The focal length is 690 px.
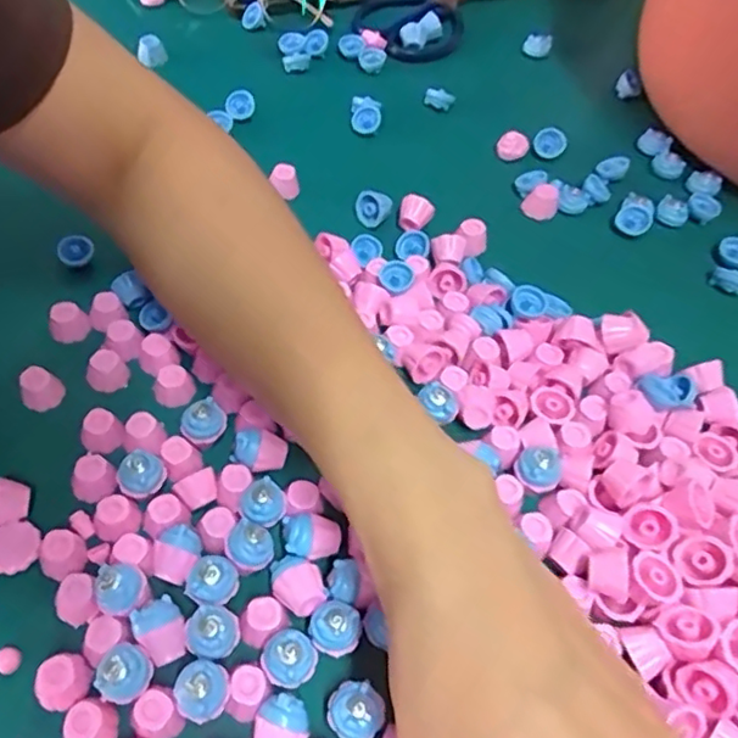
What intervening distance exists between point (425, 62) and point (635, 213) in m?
0.20

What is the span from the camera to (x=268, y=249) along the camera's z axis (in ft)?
0.87

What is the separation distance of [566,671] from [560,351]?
19.6 centimetres

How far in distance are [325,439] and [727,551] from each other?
0.581ft

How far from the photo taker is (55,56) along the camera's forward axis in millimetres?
242

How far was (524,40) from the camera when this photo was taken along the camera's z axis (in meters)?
0.55

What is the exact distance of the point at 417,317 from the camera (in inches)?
14.37

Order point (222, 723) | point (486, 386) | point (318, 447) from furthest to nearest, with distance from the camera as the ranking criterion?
1. point (486, 386)
2. point (222, 723)
3. point (318, 447)

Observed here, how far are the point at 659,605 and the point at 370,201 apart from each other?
25.7 centimetres

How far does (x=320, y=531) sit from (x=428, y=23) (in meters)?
0.40

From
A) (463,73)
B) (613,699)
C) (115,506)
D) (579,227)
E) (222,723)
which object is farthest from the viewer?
(463,73)

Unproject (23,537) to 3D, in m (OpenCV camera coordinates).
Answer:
(-0.148, 0.072, 0.278)

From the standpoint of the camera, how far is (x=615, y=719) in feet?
0.63

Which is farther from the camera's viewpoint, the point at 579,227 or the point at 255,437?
the point at 579,227

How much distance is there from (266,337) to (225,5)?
0.40m

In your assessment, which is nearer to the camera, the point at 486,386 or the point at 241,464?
the point at 241,464

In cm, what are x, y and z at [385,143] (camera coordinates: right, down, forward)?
(0.9, -15.8, 50.0)

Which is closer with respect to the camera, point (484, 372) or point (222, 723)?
point (222, 723)

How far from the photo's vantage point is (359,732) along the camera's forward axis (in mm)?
244

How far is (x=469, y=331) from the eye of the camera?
1.187 ft

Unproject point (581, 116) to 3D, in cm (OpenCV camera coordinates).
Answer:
(14.4, -17.3, 50.8)

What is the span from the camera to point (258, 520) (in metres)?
0.29

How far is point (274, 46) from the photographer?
1.703 feet
